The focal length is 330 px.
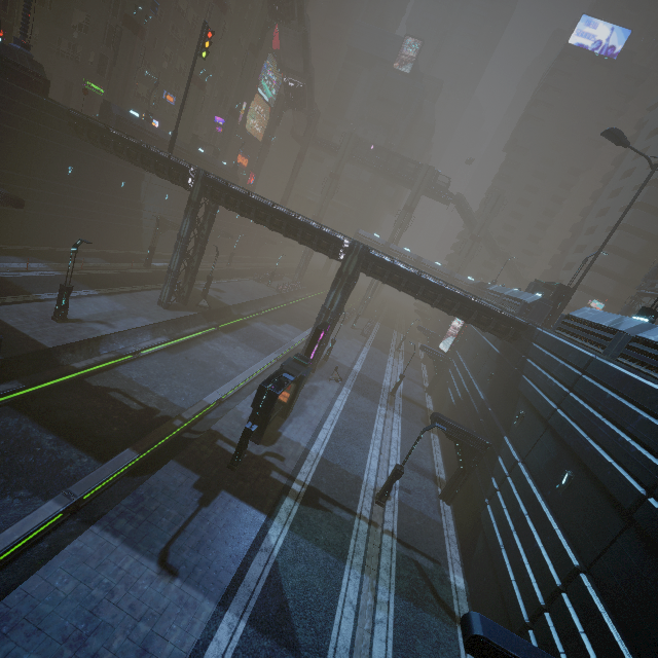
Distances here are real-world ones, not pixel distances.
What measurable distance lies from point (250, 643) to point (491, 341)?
24.9m

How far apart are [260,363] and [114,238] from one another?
78.9 ft

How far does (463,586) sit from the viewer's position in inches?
606

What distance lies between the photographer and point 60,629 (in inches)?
341

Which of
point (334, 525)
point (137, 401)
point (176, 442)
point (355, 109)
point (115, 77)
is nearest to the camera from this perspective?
point (334, 525)

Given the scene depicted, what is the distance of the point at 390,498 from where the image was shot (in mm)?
18844

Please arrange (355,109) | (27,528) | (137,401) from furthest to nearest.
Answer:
(355,109), (137,401), (27,528)

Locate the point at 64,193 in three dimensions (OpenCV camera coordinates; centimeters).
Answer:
(-2381, -1216, 2959)

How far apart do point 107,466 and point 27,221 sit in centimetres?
2640

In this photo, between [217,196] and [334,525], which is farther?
[217,196]

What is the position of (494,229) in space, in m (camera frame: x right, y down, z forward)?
(36.99, -22.24, 73.75)

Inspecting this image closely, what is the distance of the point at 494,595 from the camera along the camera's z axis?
13.6m

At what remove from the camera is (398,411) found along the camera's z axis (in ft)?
98.5

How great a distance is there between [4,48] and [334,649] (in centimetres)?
3898

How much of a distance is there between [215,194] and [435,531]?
2696 centimetres

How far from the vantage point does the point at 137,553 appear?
11000 millimetres

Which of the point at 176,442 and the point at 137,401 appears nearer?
the point at 176,442

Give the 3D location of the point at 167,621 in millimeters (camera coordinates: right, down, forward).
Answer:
(-4791, 8654, 9734)

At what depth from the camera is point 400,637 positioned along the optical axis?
39.7ft

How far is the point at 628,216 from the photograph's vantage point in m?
43.9

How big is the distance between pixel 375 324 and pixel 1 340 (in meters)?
51.1

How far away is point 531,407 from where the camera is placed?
693 inches

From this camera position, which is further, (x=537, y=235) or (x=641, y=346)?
(x=537, y=235)
